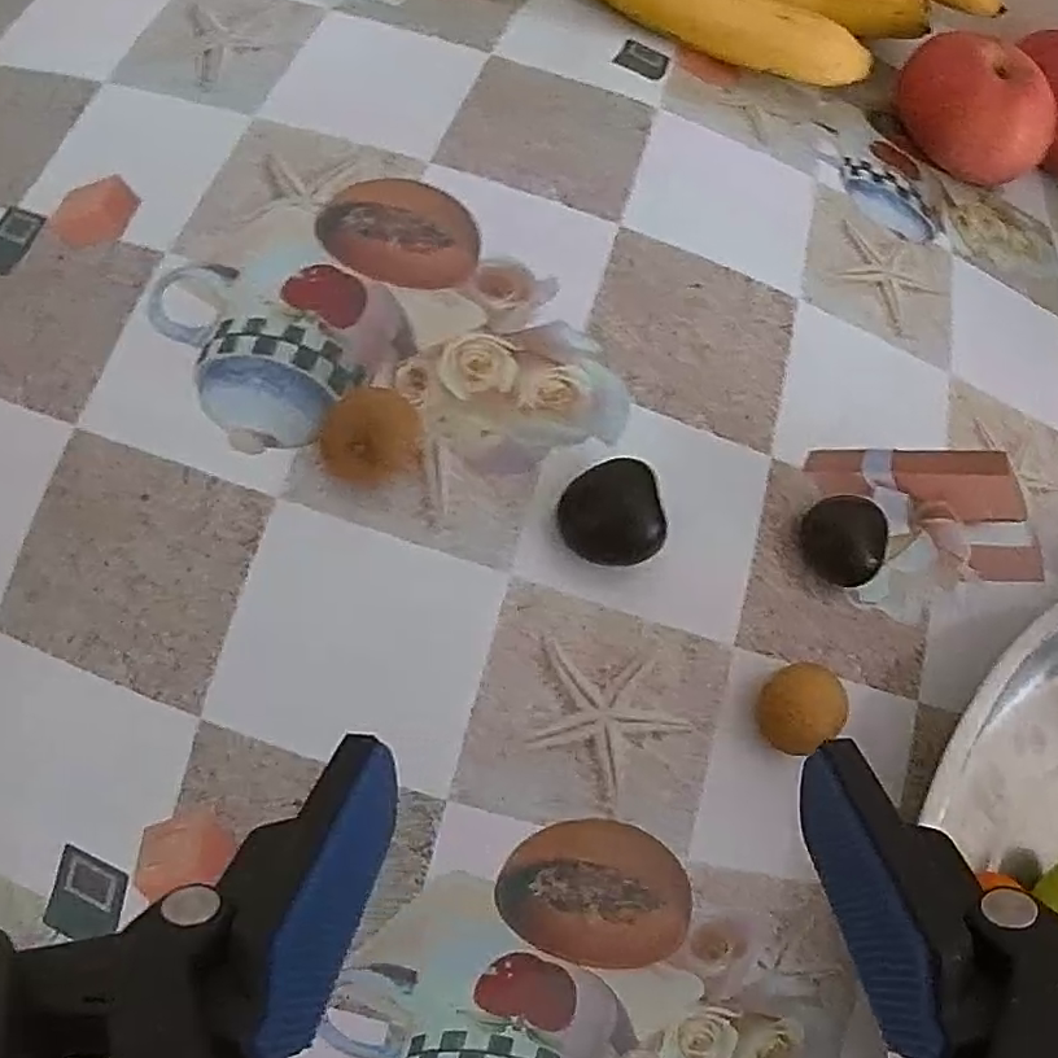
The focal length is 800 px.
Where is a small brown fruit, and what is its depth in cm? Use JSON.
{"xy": [801, 709], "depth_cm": 20.3}
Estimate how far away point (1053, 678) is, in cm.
24.8
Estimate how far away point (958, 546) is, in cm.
25.5
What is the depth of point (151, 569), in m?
0.19
